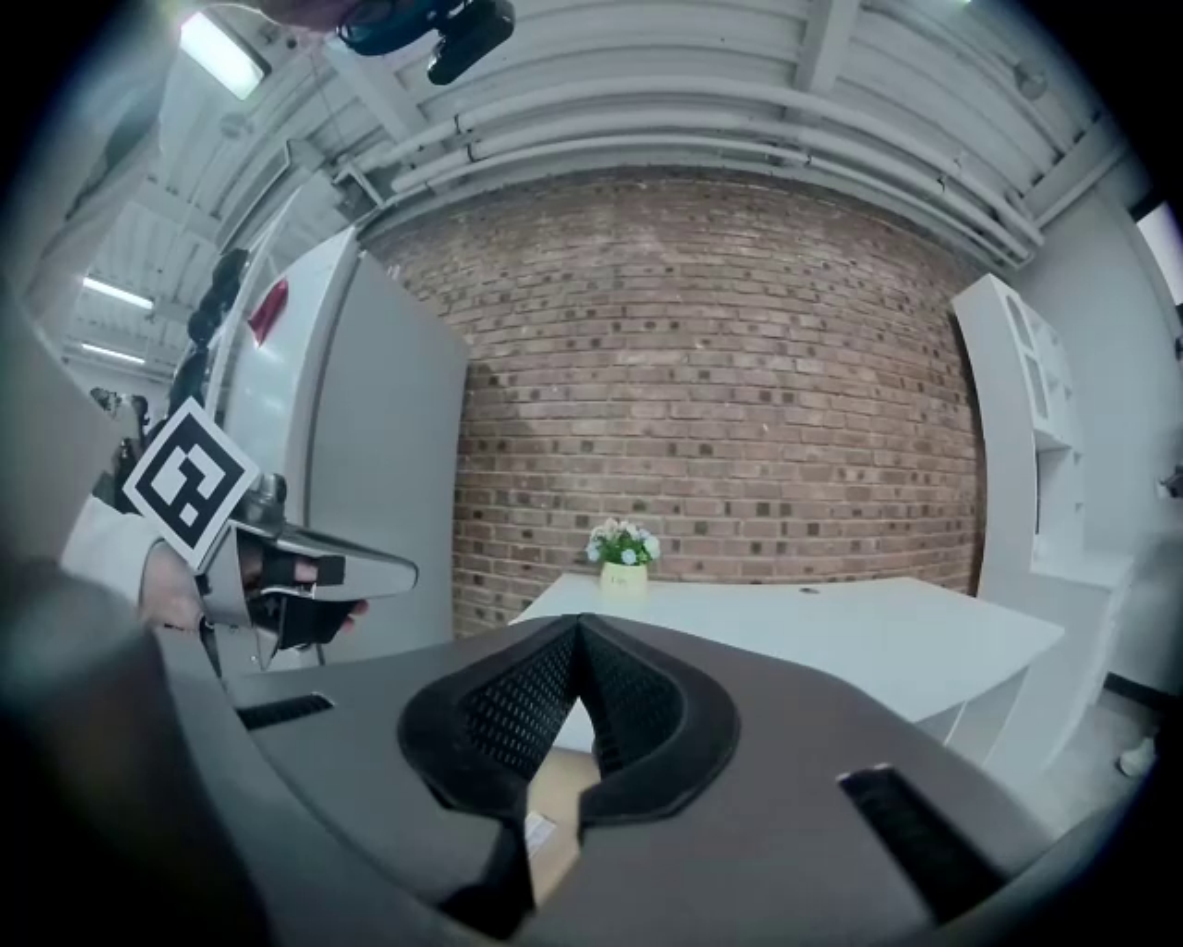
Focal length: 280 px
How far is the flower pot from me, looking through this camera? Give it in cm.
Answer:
Around 67.9 centimetres.
